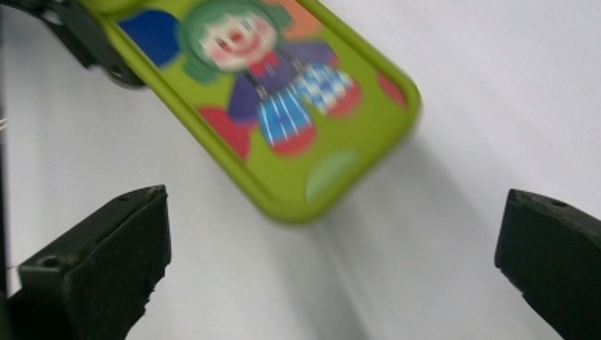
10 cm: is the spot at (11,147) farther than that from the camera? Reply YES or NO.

YES

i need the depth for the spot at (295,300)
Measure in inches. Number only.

6.5

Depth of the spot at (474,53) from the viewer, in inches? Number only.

8.8

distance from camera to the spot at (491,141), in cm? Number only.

19.3

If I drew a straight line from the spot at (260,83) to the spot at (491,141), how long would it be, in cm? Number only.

14.1

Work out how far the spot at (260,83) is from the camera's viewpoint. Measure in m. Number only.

0.128

